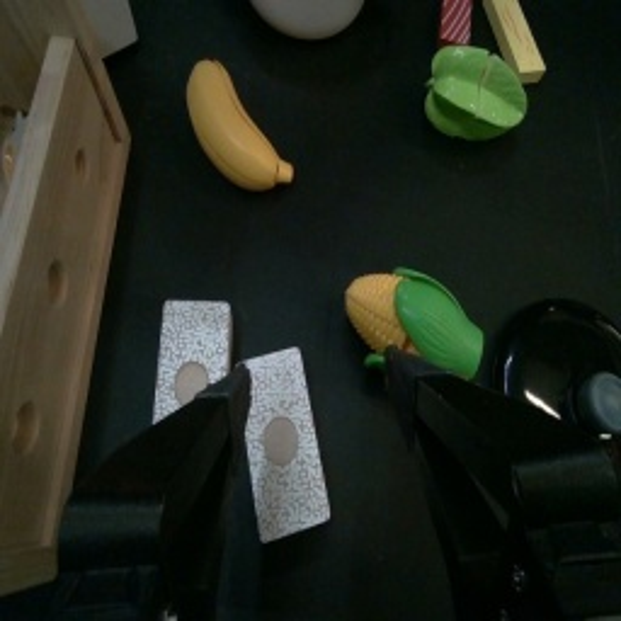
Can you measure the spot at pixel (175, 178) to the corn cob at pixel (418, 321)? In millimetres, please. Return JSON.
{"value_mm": 168}

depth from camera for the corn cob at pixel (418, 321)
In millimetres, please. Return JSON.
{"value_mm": 187}

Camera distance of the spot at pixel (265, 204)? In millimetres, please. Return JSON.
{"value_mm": 248}

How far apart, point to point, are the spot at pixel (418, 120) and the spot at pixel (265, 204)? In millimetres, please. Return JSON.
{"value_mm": 126}

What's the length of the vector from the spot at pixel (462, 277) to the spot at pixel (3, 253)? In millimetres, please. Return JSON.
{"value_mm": 239}

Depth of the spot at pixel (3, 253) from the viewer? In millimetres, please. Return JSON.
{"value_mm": 148}

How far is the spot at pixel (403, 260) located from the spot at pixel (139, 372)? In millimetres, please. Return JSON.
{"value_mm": 167}

